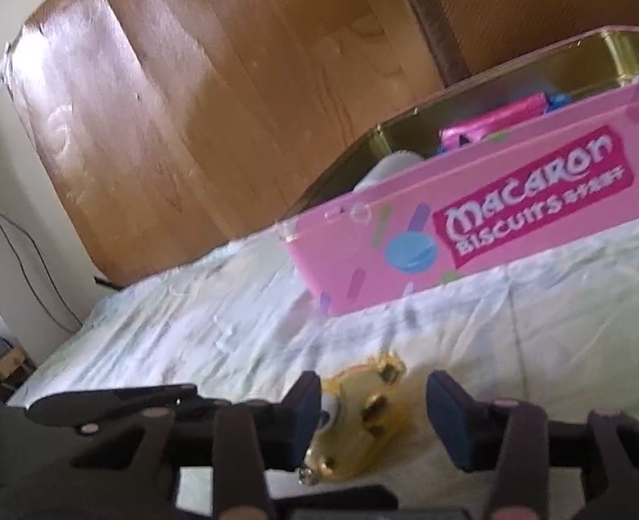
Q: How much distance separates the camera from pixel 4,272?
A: Depth: 84.2 centimetres.
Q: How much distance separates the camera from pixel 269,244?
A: Depth: 54.5 centimetres.
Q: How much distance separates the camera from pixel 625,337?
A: Depth: 13.6 centimetres.
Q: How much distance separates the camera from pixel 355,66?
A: Depth: 53.1 centimetres.
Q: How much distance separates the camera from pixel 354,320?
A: Depth: 26.6 centimetres.
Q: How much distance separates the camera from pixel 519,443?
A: Depth: 7.1 centimetres.
